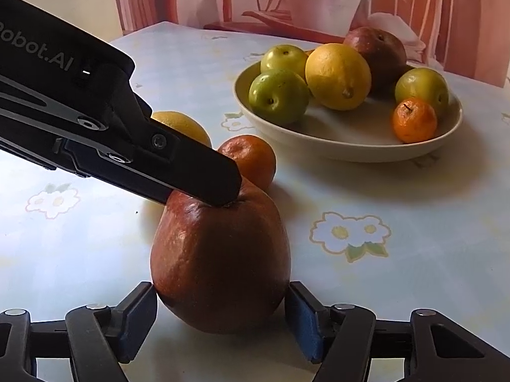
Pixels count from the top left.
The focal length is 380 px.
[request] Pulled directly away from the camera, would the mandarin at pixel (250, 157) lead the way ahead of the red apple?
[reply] yes
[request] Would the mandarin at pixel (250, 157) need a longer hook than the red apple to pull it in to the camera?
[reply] yes
